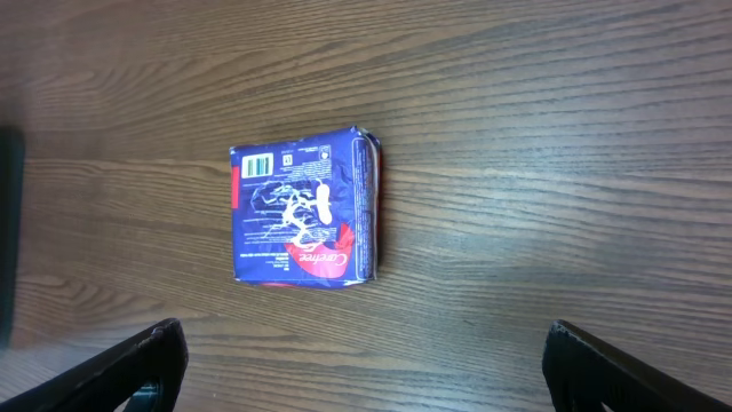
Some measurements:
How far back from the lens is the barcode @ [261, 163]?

31.3 cm

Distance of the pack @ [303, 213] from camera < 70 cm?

yep

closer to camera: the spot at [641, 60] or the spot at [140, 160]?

the spot at [641, 60]

